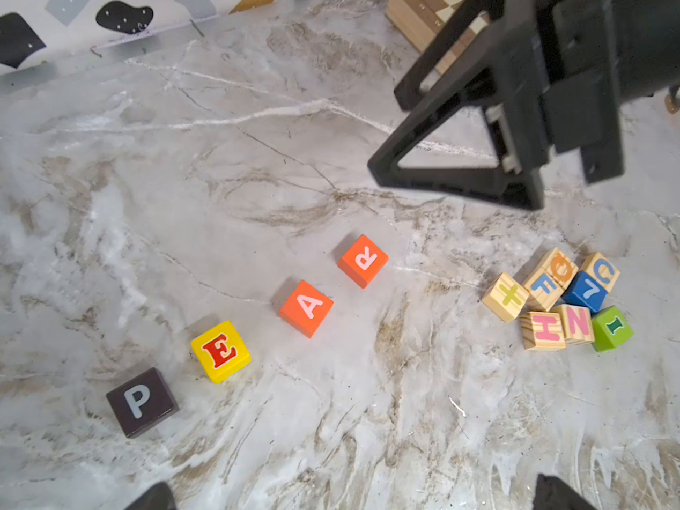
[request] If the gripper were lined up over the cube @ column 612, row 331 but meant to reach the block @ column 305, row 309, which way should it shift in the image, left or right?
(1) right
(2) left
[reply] (2) left
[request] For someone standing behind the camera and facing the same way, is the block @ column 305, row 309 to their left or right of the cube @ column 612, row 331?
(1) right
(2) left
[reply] (2) left
